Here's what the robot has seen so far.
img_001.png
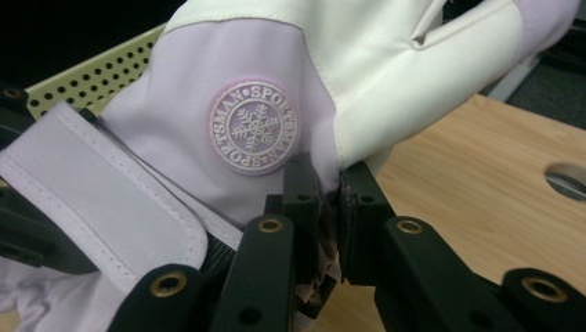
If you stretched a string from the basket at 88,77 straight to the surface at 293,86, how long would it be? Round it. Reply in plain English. The direct distance between the basket at 88,77 and the surface at 293,86 works out to 38 cm.
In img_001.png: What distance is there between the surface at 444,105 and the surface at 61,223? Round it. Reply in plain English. A straight line from the surface at 444,105 to the surface at 61,223 would be 11 cm long.
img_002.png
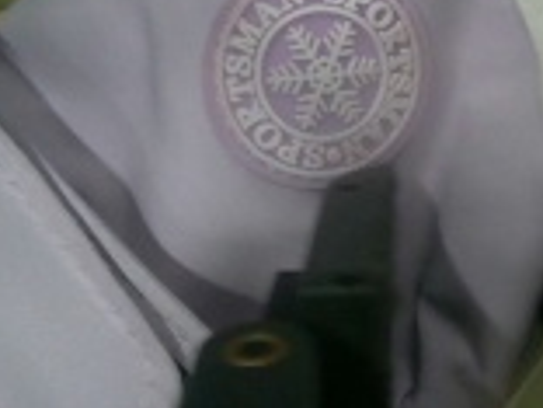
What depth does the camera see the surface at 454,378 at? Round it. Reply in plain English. The camera's distance to the surface at 454,378 comes out to 9 cm.
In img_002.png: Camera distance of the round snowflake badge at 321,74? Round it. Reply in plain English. The round snowflake badge at 321,74 has a depth from the camera of 9 cm.
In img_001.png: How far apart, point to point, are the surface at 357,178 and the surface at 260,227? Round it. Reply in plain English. From the surface at 357,178 to the surface at 260,227 it is 3 cm.
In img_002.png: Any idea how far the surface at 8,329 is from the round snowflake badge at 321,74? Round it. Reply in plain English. distance from the surface at 8,329 to the round snowflake badge at 321,74 is roughly 4 cm
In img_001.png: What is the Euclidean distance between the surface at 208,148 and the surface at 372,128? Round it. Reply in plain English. The 3D distance between the surface at 208,148 and the surface at 372,128 comes to 5 cm.
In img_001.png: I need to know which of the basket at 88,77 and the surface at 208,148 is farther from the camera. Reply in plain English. From the camera's viewpoint, the farther of the basket at 88,77 and the surface at 208,148 is the basket at 88,77.
